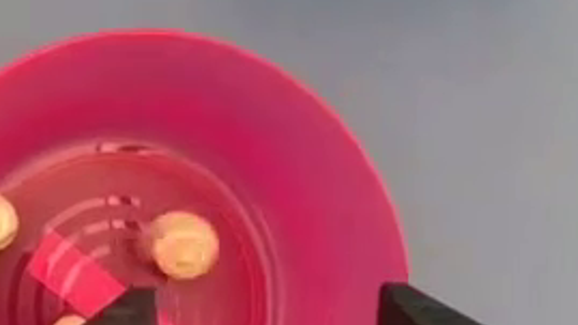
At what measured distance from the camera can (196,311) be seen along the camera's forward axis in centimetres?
18.4

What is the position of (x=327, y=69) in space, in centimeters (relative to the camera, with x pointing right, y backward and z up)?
(1.1, -21.8, 2.8)

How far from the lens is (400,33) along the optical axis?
232 mm

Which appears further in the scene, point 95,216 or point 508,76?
point 508,76

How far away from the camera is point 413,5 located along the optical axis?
237mm

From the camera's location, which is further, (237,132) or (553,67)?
(553,67)

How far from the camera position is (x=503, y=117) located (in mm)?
247

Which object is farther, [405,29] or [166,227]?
[405,29]

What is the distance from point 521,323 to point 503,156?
5.5 centimetres

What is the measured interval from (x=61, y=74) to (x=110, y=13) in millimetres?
50

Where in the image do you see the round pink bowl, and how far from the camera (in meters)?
(310, 194), 0.178 meters

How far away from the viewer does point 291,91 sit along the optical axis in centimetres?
16.0

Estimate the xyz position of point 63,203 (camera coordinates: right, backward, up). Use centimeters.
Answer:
(-5.7, -17.2, -1.0)

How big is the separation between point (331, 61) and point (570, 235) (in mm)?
106

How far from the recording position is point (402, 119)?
22.8 centimetres

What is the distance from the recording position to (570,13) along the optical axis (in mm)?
269

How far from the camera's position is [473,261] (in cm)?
23.2

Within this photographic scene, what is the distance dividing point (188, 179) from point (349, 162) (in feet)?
0.150
